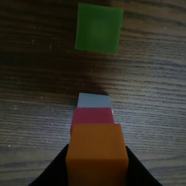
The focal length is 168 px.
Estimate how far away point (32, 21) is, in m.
0.119
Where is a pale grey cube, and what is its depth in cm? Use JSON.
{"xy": [93, 99], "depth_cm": 13.3}
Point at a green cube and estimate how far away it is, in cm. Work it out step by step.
Position in the image: (99, 28)
Opposite edges: (77, 26), (120, 31)
Size in pixels = sqrt((120 - 77)^2 + (31 - 26)^2) = 43 px
Real size ≈ 2.6 cm
Depth = focal length * real size / size in pixels = 168 * 2.6 / 43 = 10.2 cm
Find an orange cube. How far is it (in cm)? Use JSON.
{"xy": [97, 152], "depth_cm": 7.6}
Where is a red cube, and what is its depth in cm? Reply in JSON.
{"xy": [92, 116], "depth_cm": 10.9}
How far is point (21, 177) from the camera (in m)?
0.172
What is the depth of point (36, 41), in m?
0.124
